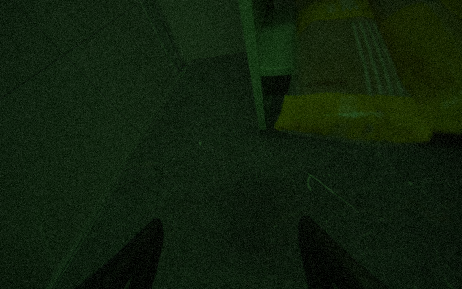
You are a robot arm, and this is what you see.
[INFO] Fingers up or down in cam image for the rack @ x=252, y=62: Up
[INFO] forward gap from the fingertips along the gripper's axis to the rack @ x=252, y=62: 15.5 centimeters
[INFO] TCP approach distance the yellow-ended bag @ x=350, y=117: 3.5 centimeters
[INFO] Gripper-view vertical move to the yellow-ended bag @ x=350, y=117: Up
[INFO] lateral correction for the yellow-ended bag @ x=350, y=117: Right
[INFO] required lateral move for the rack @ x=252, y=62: Right
